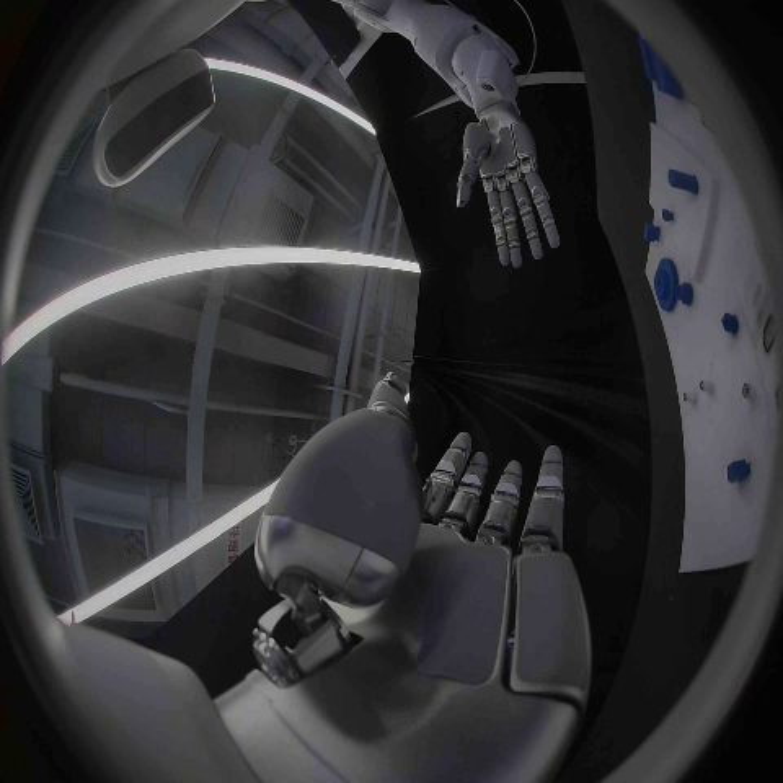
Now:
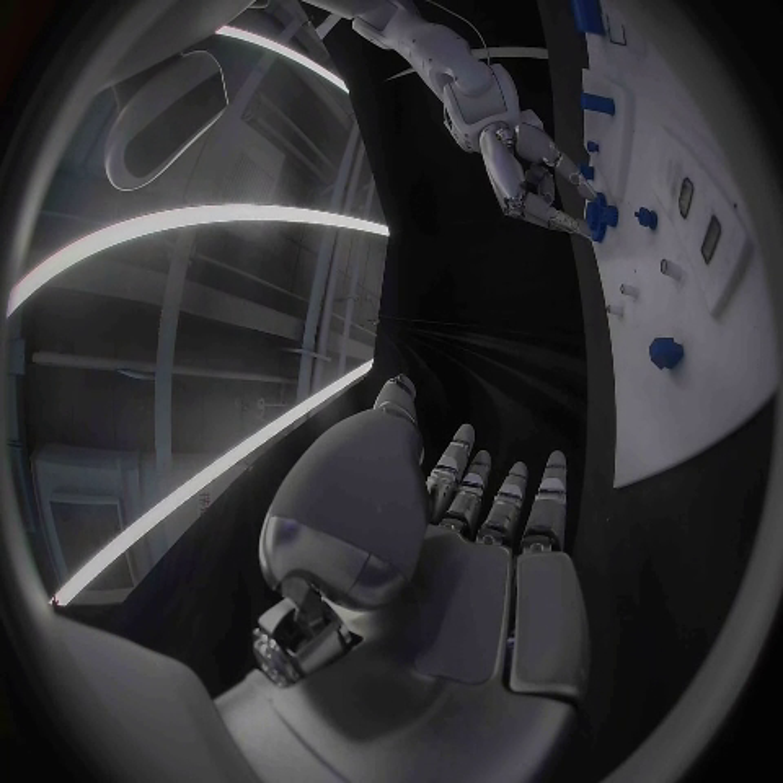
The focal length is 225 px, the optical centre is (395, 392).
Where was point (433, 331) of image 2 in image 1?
[469, 373]
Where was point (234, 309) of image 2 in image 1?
[266, 346]
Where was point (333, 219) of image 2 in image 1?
[362, 258]
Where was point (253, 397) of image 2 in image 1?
[285, 433]
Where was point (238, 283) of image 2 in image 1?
[270, 321]
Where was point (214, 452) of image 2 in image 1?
[244, 485]
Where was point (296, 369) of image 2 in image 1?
[327, 406]
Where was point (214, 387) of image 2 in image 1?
[246, 422]
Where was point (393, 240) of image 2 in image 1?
[426, 277]
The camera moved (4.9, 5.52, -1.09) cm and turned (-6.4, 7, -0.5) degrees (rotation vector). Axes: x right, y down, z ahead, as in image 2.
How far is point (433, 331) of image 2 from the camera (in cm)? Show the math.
In image 1: (469, 373)
Lens distortion: too large to triangulate
Depth by eye ~ 124.6 cm
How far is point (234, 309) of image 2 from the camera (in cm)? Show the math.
In image 1: (266, 346)
Lens distortion: too large to triangulate
Depth by eye ~ 158.5 cm
